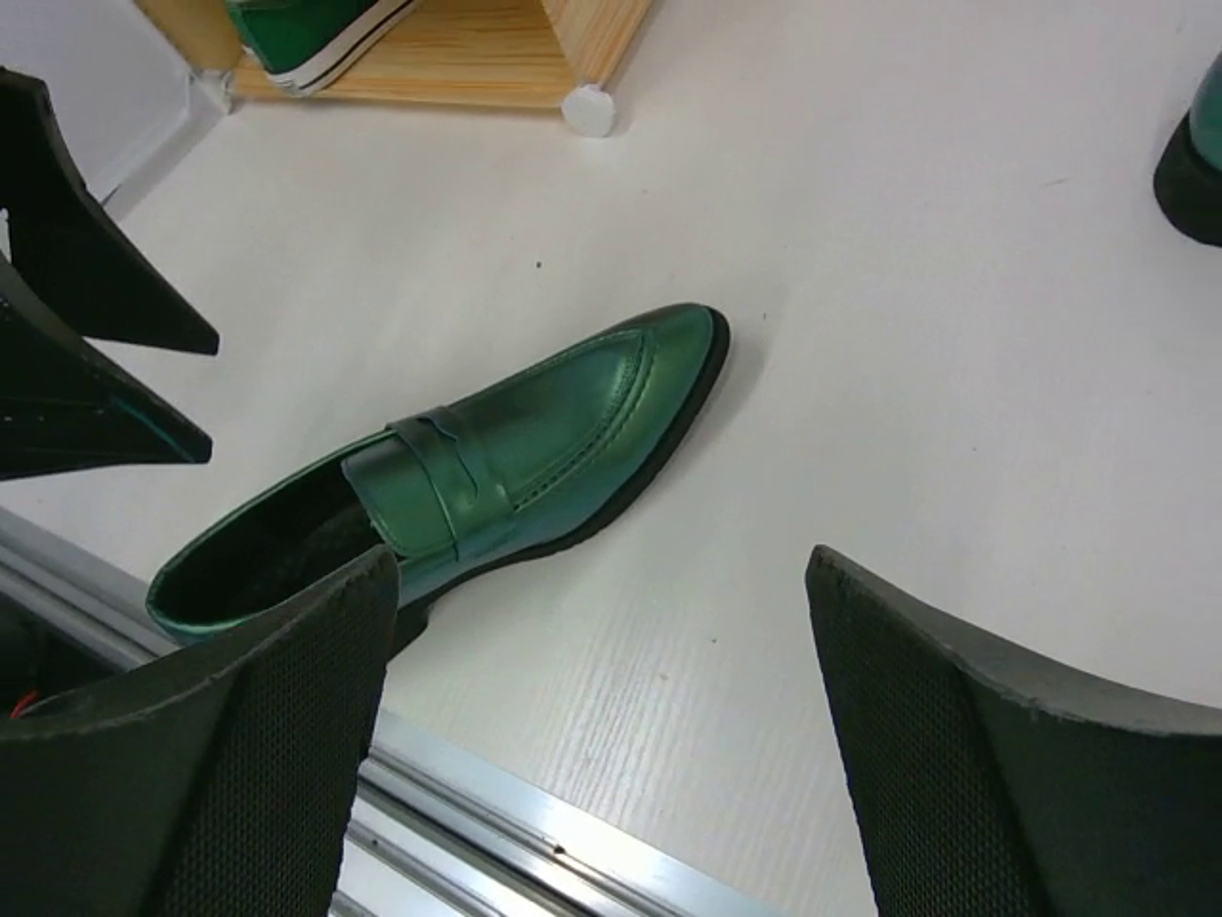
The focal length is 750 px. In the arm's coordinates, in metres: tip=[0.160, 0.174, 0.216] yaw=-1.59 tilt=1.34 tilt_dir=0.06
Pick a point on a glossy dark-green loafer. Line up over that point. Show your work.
Glossy dark-green loafer: pixel (506, 476)
Spot straight below the gripper: (758, 707)
Gap right in the image ≈ -0.093 m
Gap up in the image ≈ 0.096 m
Image right, in the arm's axes = (cos(yaw), sin(yaw)) = (cos(-1.59), sin(-1.59)) = (-0.019, -1.000)
Image up, in the arm's axes = (-sin(yaw), cos(yaw)) = (1.000, -0.019)
Move = gap right · image right + gap up · image up = -0.093 · (-0.019, -1.000) + 0.096 · (1.000, -0.019) = (0.098, 0.091) m
Goal = tip + move = (0.160, 0.174) + (0.098, 0.091) = (0.258, 0.265) m
Length of the move = √(0.098² + 0.091²) = 0.134 m
Already lined up (within 0.02 m)? 0.134 ≥ 0.02, so no
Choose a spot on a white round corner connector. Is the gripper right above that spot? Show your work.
White round corner connector: pixel (587, 106)
Spot straight below the gripper: (758, 707)
Gap right in the image ≈ -0.070 m
Gap up in the image ≈ 0.383 m
Image right, in the arm's axes = (cos(yaw), sin(yaw)) = (cos(-1.59), sin(-1.59)) = (-0.019, -1.000)
Image up, in the arm's axes = (-sin(yaw), cos(yaw)) = (1.000, -0.019)
Move = gap right · image right + gap up · image up = -0.070 · (-0.019, -1.000) + 0.383 · (1.000, -0.019) = (0.384, 0.063) m
Goal = tip + move = (0.160, 0.174) + (0.384, 0.063) = (0.544, 0.237) m
Length of the move = √(0.384² + 0.063²) = 0.389 m
Lined up (within 0.02 m)? 0.389 ≥ 0.02, so no
